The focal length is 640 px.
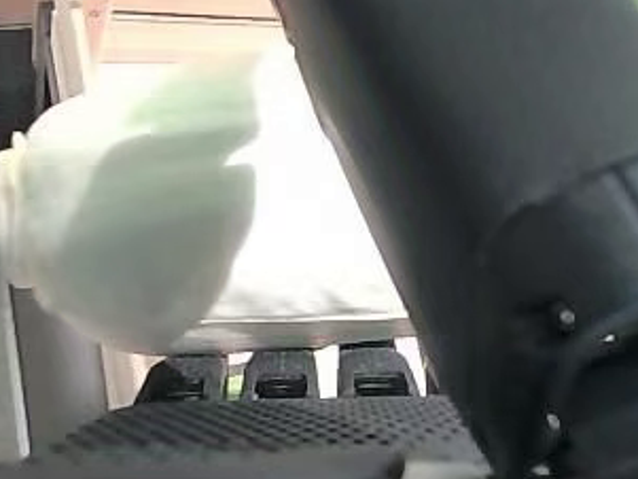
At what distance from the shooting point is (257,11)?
53.3 centimetres

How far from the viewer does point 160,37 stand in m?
0.531

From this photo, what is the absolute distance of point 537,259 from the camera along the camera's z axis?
57mm

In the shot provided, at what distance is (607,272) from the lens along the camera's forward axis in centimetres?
5.4

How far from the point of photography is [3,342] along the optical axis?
30.36 inches

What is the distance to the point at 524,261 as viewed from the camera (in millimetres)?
57

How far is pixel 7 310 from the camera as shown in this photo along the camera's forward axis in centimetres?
78.5
